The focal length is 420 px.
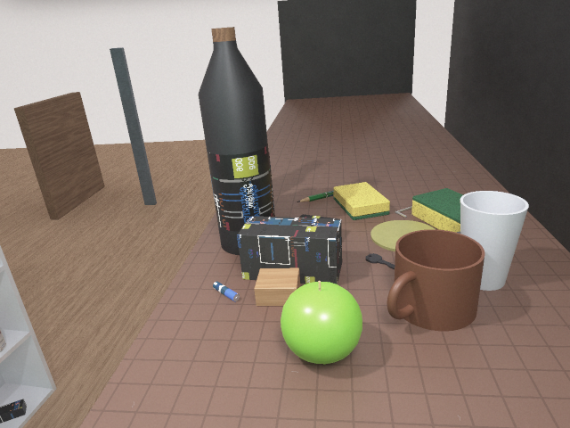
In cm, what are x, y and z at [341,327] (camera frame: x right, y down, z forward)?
(5.1, 10.3, 38.4)

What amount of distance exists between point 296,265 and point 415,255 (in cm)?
14.7

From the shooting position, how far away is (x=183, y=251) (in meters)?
2.628

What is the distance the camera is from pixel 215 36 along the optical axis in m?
0.538

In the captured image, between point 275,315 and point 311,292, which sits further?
point 275,315

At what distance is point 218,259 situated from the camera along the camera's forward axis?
0.627 m

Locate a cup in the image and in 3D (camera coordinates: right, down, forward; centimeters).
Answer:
(493,230), at (23.1, 1.8, 46.8)

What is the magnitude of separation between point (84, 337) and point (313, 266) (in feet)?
5.815

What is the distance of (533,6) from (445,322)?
0.939 metres

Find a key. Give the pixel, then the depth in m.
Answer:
(378,259), 0.586 m

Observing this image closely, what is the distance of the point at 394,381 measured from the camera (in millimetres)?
393

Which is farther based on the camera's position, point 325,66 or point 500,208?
point 325,66

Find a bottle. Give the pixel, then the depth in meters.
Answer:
[235,139], 0.560 meters

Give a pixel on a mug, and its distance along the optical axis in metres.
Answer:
(433, 287), 0.431 metres

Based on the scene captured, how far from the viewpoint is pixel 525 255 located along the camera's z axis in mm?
574

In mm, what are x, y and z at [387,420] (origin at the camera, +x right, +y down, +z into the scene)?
(86, 173, 355)

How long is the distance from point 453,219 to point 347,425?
372 mm

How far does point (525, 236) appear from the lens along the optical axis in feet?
2.035

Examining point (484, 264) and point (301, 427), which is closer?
point (301, 427)

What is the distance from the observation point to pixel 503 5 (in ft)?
3.933

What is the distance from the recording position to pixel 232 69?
0.540m
